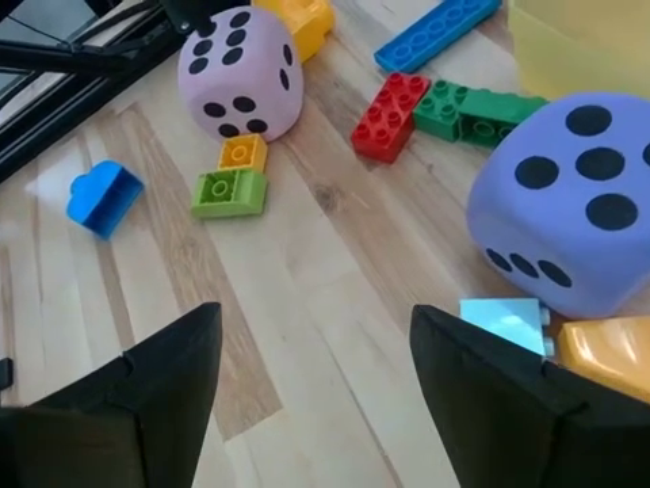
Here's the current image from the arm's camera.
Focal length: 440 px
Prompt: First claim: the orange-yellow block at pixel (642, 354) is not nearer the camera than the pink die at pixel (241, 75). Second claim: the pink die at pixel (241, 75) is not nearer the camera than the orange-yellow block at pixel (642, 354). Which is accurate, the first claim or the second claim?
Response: the second claim

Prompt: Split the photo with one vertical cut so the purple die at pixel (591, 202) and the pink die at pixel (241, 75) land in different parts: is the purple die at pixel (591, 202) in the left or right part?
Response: right

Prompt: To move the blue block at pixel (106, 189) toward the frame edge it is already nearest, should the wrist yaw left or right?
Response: right

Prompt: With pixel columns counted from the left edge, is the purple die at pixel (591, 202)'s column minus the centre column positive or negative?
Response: positive

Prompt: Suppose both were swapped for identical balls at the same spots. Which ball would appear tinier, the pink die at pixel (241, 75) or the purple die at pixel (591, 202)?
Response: the pink die

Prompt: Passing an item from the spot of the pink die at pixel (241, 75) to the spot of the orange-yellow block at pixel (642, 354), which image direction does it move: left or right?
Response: right

